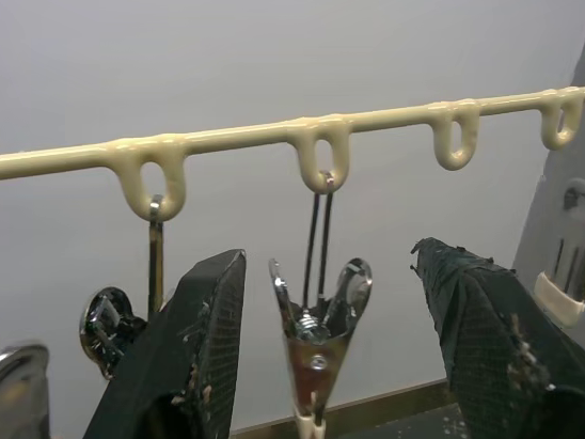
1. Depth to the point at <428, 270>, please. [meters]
0.093 m
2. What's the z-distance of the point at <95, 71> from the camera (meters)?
0.552 m
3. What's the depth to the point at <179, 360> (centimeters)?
6.3 cm
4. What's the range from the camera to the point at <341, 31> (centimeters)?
62.3 cm
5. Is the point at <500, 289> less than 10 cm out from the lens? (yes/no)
yes
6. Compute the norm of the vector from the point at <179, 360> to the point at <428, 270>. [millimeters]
57 mm
